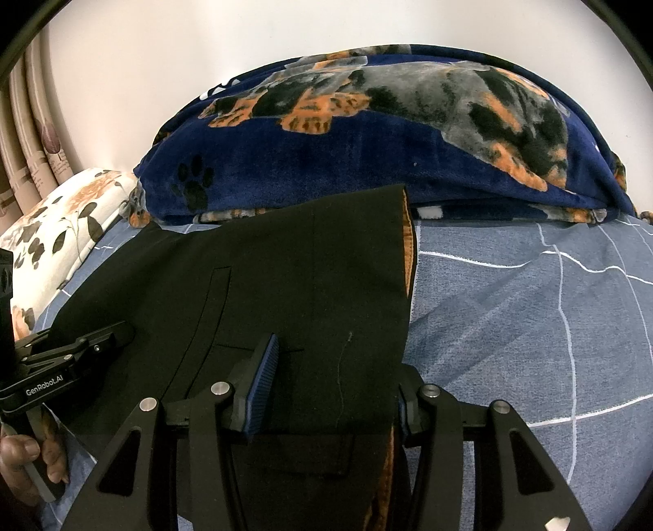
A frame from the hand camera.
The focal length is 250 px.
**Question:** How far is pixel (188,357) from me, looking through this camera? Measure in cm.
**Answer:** The depth is 13.0 centimetres.

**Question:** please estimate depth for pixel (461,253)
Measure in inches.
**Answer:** 6.4 inches or so.

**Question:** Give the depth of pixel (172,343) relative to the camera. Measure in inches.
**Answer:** About 5.5 inches.

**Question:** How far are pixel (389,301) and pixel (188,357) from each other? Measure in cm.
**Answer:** Close to 11.9 centimetres.

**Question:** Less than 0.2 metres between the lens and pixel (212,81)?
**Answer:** No

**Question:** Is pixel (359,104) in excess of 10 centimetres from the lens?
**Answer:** Yes

